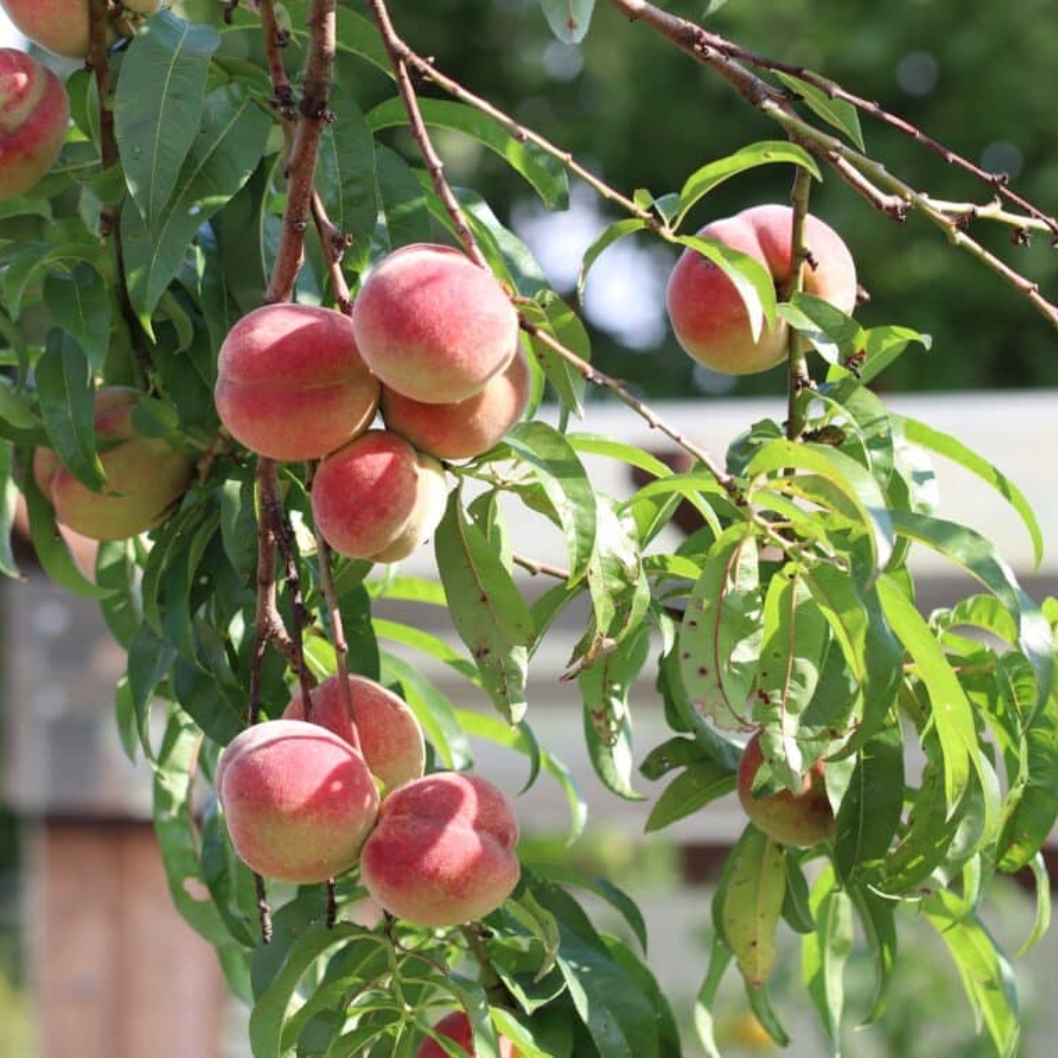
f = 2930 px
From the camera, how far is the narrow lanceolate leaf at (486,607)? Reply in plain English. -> The narrow lanceolate leaf at (486,607) sits 101.0 centimetres from the camera.
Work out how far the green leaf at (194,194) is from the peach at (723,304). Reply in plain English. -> In the real scene, the green leaf at (194,194) and the peach at (723,304) are separated by 20.7 centimetres, point to point.
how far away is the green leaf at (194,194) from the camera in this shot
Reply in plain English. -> The estimated depth of the green leaf at (194,194) from the camera is 103.2 centimetres.
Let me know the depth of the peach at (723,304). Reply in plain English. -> The distance between the lens and the peach at (723,304) is 109.7 centimetres.
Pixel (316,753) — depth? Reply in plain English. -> Pixel (316,753) lies at roughly 97.7 centimetres from the camera.
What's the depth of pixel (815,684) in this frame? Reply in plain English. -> The depth of pixel (815,684) is 99.1 centimetres.
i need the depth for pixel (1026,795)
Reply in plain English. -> The distance between the lens and pixel (1026,795) is 104.0 centimetres.
